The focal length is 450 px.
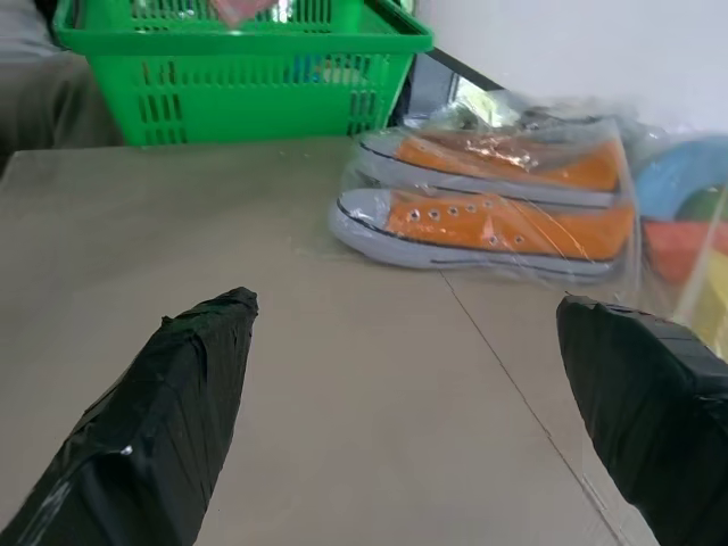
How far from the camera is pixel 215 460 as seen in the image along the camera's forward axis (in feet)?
0.257

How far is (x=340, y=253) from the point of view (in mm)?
405

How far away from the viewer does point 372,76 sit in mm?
525

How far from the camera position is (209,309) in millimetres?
87

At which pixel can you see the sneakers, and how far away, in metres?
[501,217], 0.381 metres

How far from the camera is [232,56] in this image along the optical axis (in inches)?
17.76

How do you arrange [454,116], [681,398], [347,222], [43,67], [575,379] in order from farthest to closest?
[43,67] → [454,116] → [347,222] → [575,379] → [681,398]

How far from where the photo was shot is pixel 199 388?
70 mm

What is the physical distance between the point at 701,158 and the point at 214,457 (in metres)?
0.505

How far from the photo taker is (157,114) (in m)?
0.476

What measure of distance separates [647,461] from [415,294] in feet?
1.004

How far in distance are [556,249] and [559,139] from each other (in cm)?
13.1

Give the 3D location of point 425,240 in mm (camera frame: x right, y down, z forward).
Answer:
(56, -27, 371)

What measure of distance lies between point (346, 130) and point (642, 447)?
0.547 meters

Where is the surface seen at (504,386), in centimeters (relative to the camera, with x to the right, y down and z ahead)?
(10.3, 8.0, 31.6)

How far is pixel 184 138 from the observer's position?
19.98 inches

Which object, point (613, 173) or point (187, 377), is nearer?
point (187, 377)

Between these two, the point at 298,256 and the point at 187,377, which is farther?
the point at 298,256
